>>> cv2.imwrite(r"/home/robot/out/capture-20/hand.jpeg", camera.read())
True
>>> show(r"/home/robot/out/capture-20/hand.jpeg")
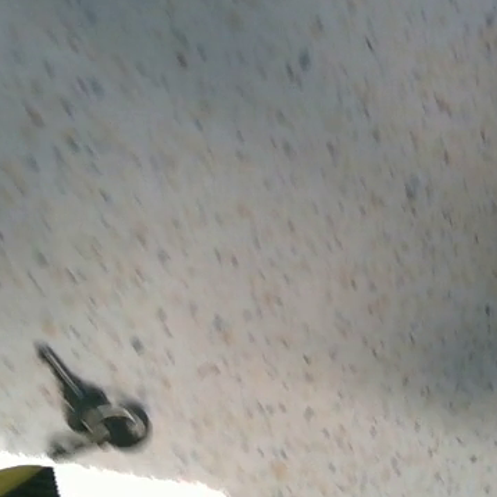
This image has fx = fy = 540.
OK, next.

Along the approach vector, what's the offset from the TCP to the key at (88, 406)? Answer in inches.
2.4 in.
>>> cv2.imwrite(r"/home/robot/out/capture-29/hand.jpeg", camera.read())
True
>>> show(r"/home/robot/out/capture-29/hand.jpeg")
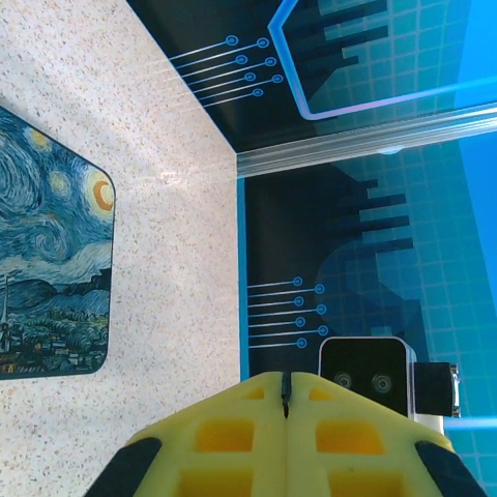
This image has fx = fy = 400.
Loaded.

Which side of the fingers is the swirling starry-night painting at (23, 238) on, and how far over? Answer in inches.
5.1 in to the left.
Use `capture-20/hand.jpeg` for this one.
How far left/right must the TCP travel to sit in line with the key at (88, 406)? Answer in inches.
2.3 in to the left.
